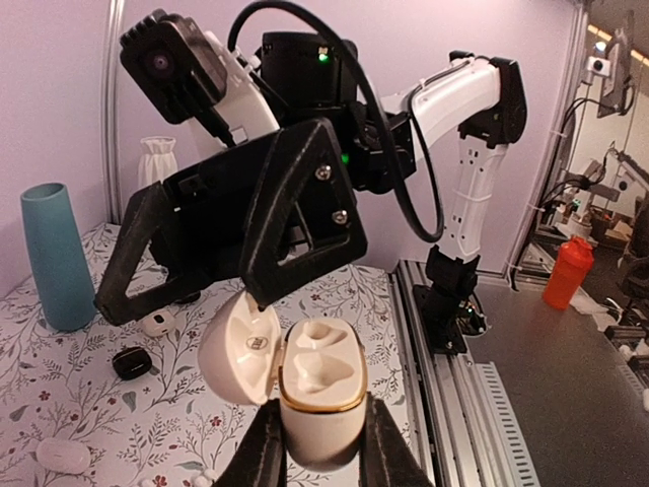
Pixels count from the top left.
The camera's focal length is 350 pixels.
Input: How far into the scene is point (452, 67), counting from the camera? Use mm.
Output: 359
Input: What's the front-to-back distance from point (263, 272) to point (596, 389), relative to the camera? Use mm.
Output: 348
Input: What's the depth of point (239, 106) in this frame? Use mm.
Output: 166
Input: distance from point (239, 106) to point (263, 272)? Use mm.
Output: 104
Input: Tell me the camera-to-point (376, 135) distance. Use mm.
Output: 271
